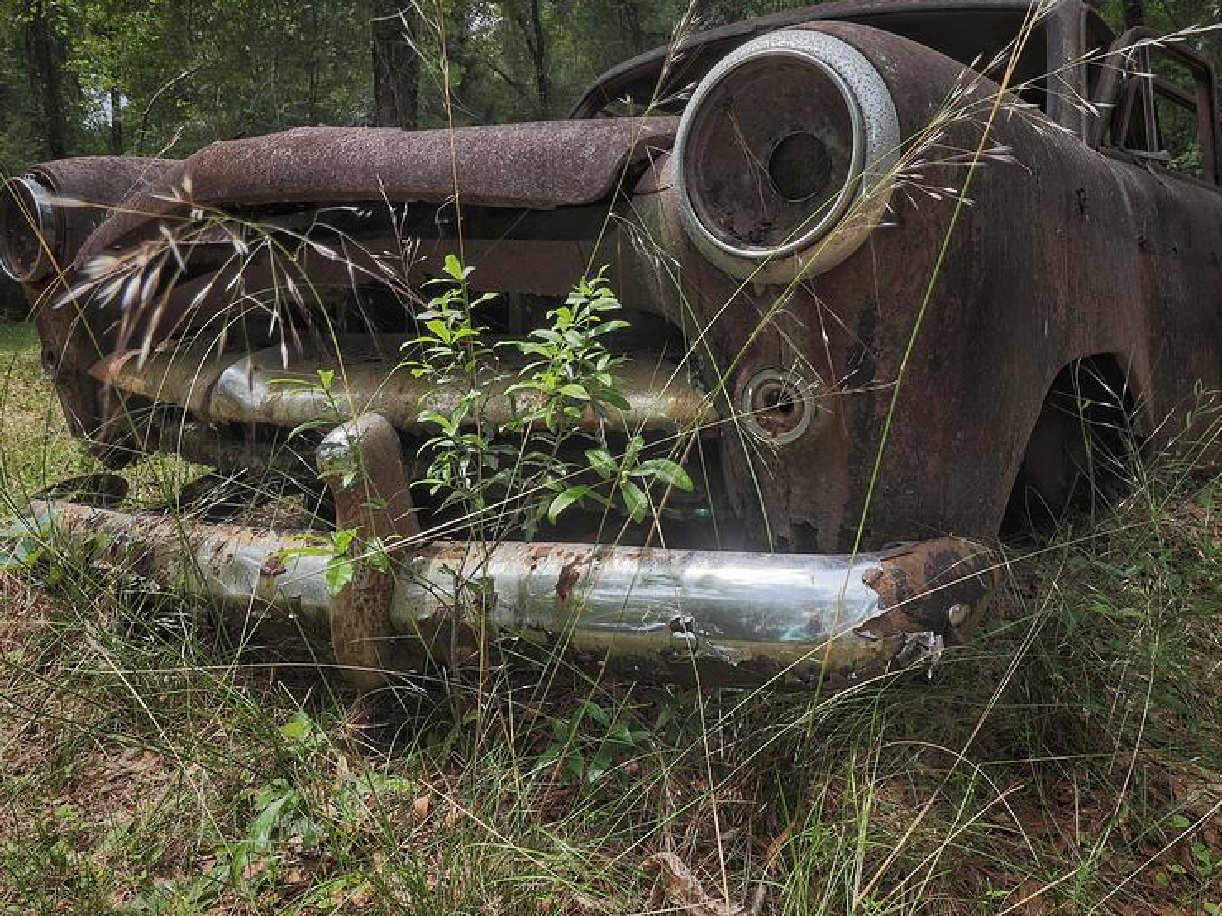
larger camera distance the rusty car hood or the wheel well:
wheel well
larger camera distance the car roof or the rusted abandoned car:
car roof
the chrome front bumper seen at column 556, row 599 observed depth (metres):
1.63
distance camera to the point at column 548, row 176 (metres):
1.88
